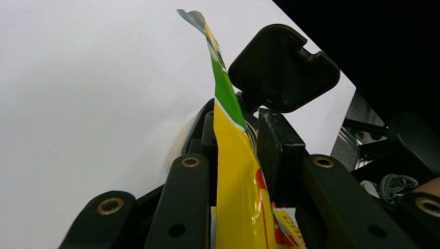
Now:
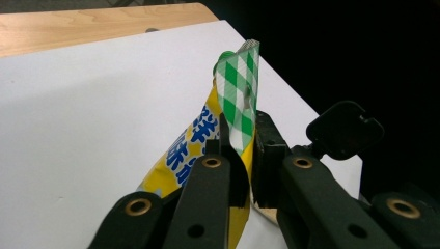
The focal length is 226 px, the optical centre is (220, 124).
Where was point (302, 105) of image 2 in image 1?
[279, 18]
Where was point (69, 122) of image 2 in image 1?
out of view
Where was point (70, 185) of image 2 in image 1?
out of view
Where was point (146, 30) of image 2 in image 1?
out of view
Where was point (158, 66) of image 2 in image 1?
out of view
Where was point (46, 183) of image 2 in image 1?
out of view
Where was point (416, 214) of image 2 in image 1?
on the gripper
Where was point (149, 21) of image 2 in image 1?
out of view
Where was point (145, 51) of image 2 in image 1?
out of view
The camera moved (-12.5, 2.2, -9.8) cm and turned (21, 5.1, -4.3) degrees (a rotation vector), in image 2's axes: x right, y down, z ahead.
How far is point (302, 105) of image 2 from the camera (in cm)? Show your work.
In image 1: (279, 18)
Lens distortion: small
With the camera's turn undone = (279, 18) rotated by (-21, -5.1, 4.3) degrees = (258, 112)
Disparity in x = 258 - 302 = -44 px
Pixels from centre = 258 - 220 = 38 px
Depth = (focal length × move right - pixels from centre × move ahead) / disparity = (226 × (-12.5) - 38 × (-9.8)) / (-44) = (-2825 - (-372.4)) / (-44) = -2452.6 / (-44) = 55.7 cm
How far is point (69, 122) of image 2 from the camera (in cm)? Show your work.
In image 1: out of view, so can't triangulate
Estimated depth ≈ 23.9 cm
